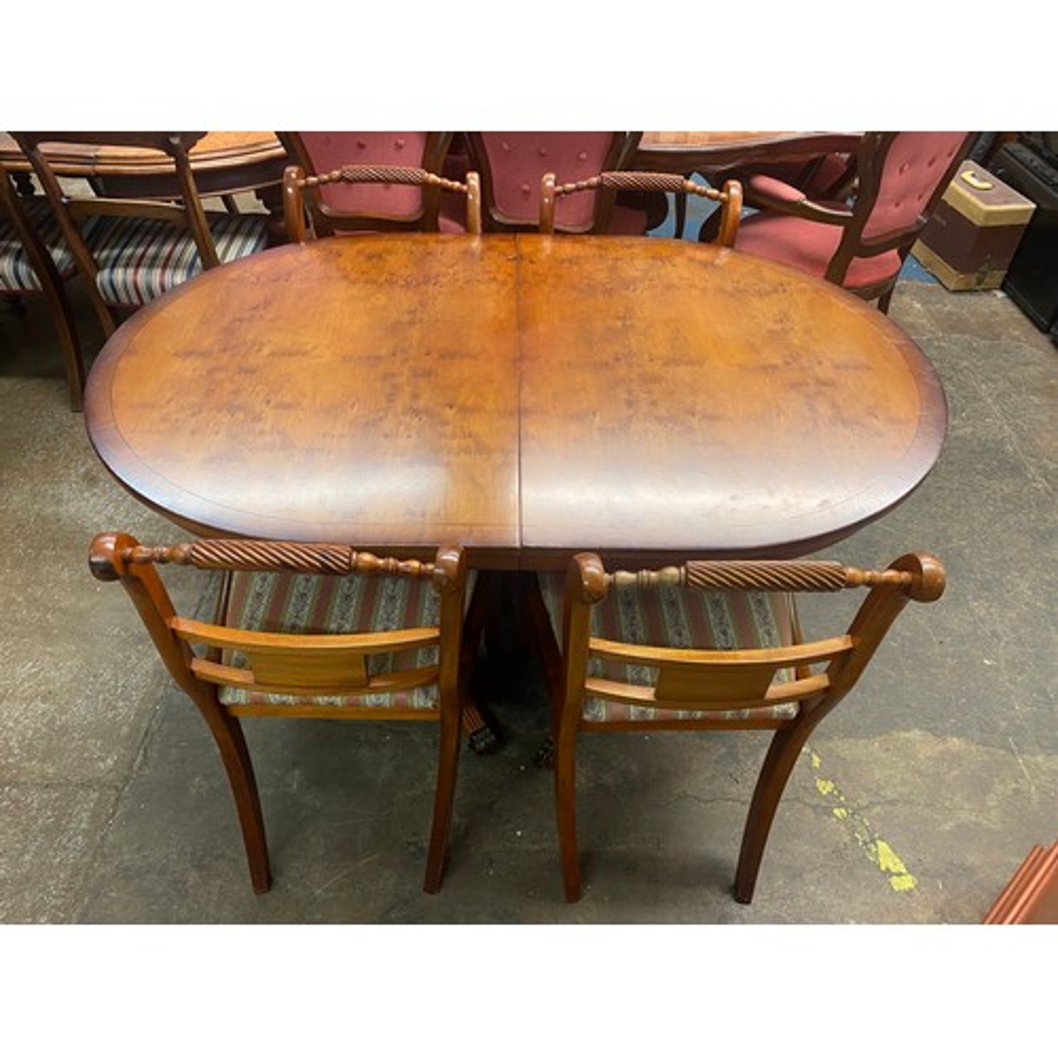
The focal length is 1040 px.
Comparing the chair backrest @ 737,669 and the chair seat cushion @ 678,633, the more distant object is the chair seat cushion.
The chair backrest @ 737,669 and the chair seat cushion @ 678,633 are 0.3 m apart.
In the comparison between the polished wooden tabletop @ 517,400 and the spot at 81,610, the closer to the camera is the polished wooden tabletop @ 517,400.
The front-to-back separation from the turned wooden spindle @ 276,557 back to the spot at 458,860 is 0.6 m.
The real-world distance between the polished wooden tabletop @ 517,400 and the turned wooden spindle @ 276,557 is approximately 0.5 m.
